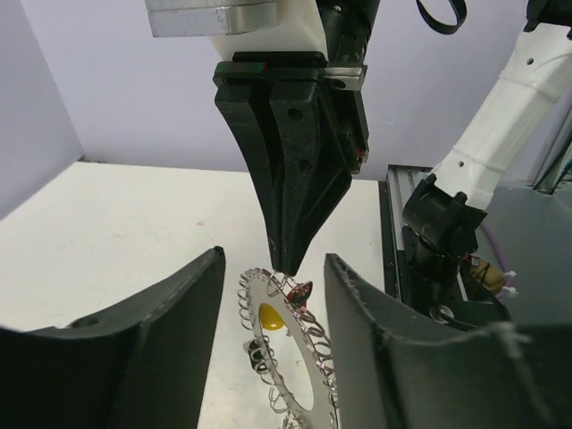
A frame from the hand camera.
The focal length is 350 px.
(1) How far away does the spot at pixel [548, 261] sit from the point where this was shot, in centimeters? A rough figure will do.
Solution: 54
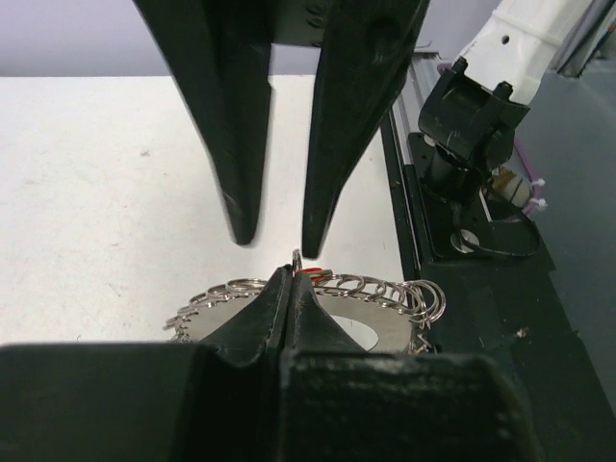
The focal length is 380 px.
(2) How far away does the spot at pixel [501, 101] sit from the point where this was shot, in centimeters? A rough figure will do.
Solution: 31
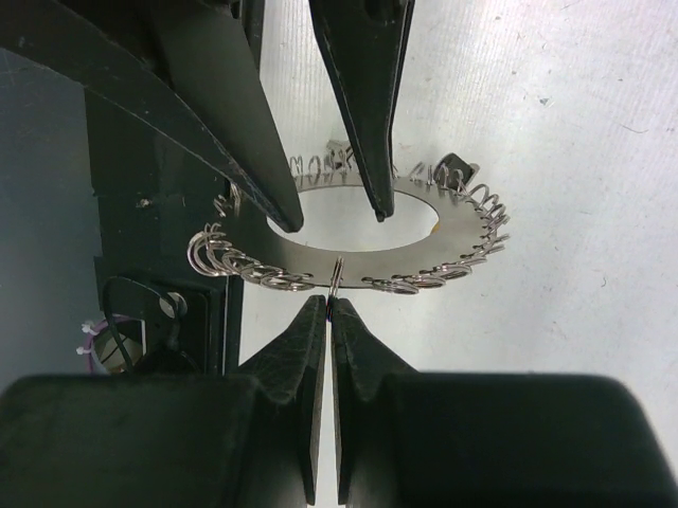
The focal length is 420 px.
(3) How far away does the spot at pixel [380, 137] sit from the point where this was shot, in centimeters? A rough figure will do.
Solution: 11
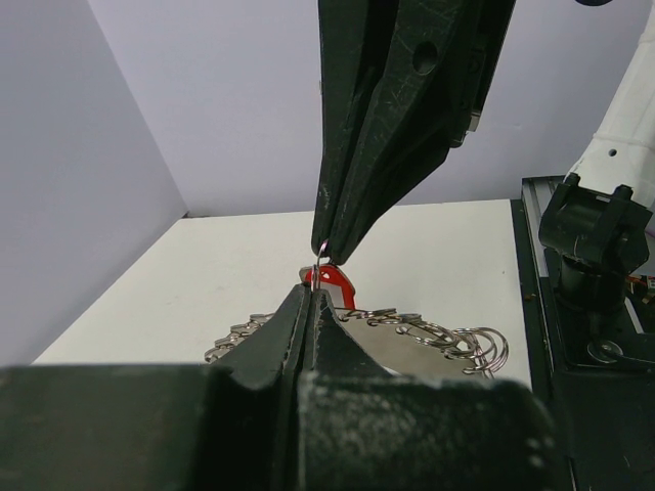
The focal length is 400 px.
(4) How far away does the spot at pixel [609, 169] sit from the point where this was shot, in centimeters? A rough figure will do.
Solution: 36
